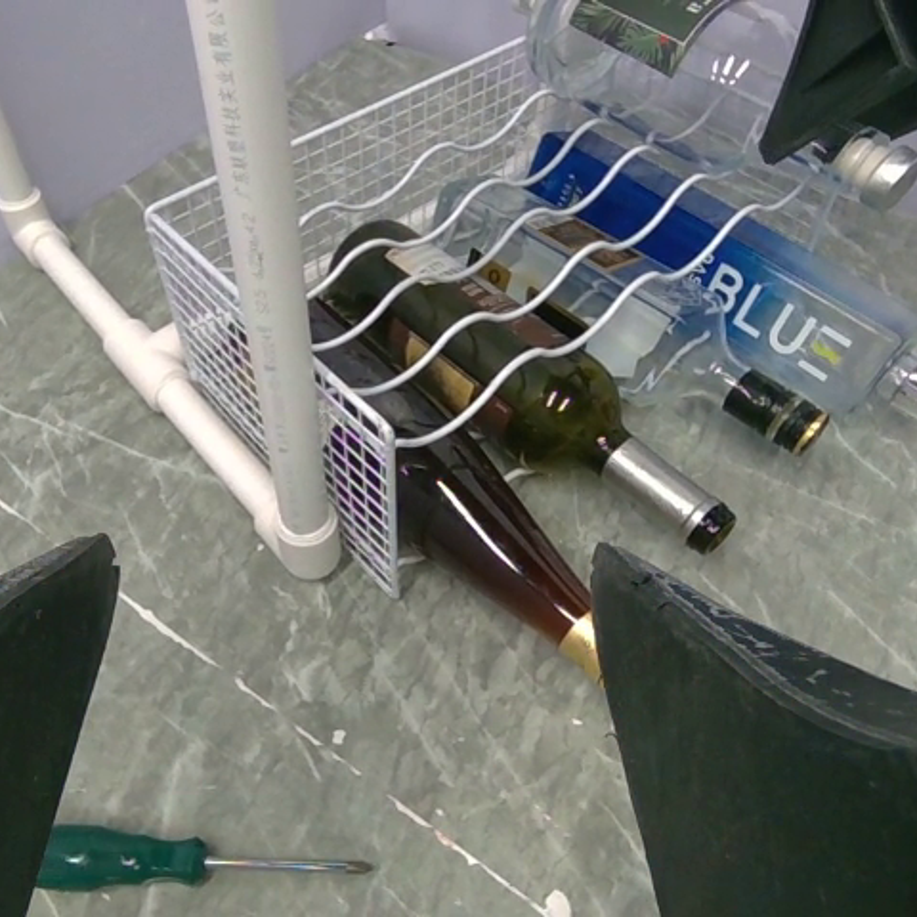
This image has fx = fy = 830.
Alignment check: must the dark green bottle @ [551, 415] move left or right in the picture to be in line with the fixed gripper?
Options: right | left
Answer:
left
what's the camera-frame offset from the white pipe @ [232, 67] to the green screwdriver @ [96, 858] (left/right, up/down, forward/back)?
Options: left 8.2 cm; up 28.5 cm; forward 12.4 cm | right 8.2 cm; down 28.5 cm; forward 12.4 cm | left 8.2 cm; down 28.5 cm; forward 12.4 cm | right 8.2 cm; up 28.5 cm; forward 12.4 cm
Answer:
left 8.2 cm; down 28.5 cm; forward 12.4 cm
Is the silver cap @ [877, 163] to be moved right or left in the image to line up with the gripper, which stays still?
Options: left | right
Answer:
left
